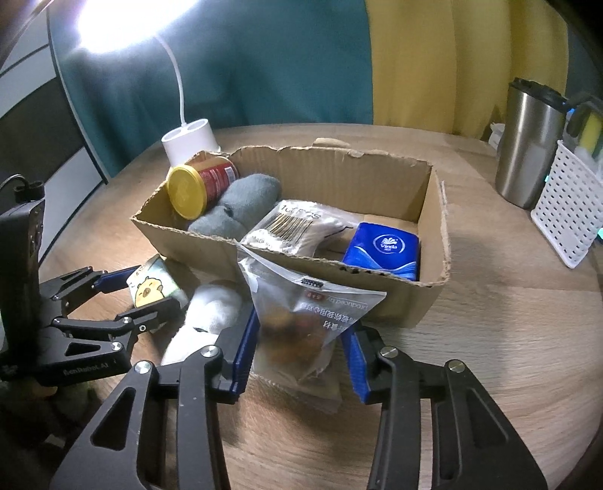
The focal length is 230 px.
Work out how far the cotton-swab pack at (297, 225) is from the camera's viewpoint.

18.3 cm.

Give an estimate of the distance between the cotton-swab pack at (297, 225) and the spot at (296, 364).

11.0 cm.

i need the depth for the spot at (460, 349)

12.8 cm.

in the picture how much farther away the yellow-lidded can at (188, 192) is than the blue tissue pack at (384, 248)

3.4 cm.

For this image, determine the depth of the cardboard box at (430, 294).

10.5 cm.

